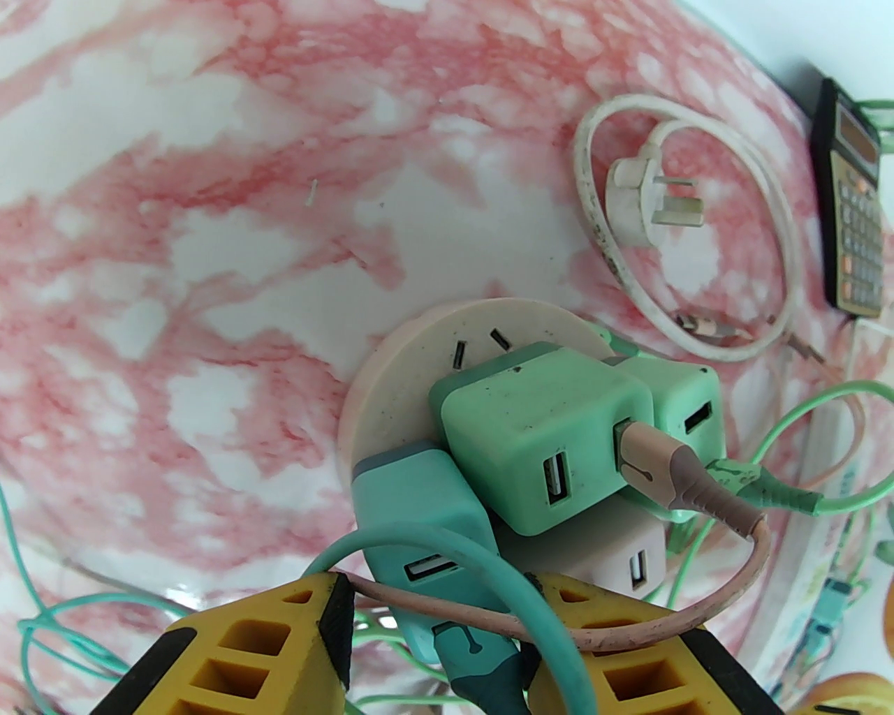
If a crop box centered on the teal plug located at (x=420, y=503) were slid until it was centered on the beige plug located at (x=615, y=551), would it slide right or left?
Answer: right
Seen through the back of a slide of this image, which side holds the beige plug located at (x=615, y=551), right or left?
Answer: left
